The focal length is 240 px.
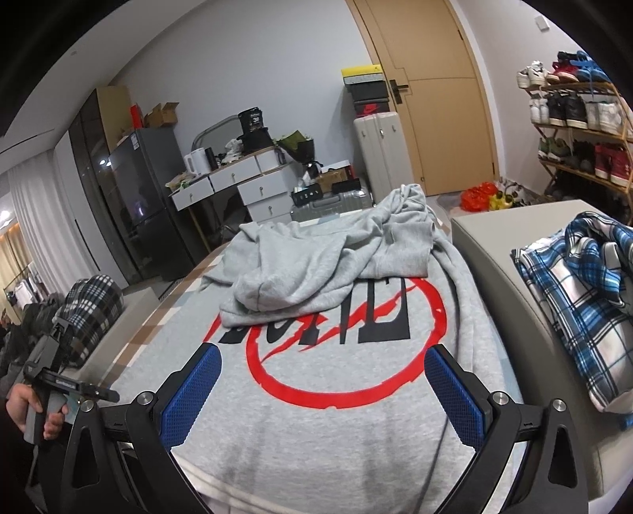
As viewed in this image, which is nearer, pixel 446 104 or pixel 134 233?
pixel 446 104

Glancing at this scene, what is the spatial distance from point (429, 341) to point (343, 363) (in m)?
0.101

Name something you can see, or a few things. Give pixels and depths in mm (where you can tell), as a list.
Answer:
- shoe rack (578, 126)
- pale counter (494, 237): 285 mm
- wooden door (435, 99): 1413 mm
- pale suitcase (379, 150): 1321 mm
- dark fridge (138, 189): 1545 mm
- blue plaid garment (581, 300)

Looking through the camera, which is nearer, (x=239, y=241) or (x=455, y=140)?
(x=239, y=241)

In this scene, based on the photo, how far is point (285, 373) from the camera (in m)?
0.273

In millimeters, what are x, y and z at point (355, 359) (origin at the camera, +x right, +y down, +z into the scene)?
(36, 96, 263)

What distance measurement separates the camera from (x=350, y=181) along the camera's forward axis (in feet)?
4.392

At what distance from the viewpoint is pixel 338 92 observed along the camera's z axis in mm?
1514

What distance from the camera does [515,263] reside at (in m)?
0.223

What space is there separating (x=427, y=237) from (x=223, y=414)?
0.392 m

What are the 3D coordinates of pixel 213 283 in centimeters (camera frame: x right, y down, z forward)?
(-26.6, 2.3, 55.3)

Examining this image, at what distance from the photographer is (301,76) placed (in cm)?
146.1

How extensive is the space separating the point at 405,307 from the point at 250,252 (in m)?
0.365

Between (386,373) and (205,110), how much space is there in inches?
92.81

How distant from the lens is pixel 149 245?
6.177 feet

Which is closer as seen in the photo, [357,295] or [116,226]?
[357,295]

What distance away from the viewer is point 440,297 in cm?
29.8

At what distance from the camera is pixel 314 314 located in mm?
350
